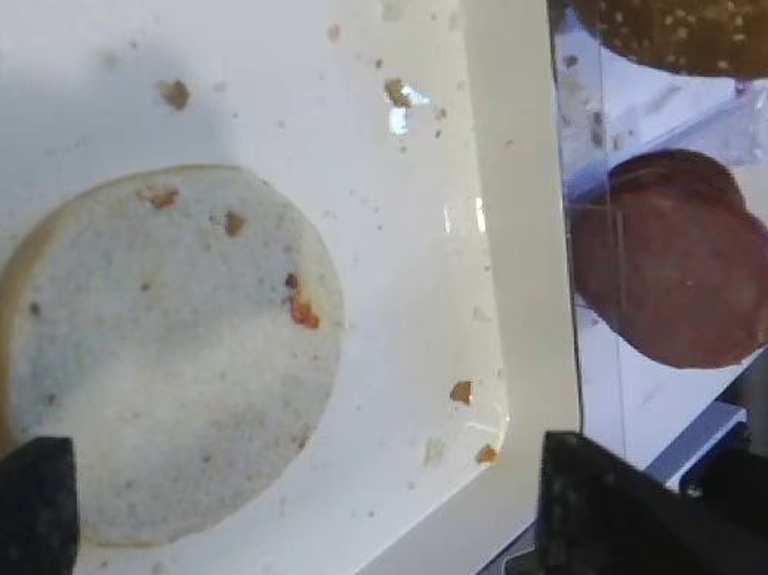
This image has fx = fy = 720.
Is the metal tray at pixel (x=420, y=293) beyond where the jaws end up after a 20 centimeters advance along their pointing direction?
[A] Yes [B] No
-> B
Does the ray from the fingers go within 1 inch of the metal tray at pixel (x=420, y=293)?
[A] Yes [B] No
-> B
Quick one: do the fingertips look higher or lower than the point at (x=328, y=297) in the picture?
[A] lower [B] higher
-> A
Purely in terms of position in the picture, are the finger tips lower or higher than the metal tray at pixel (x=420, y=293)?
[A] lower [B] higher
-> A
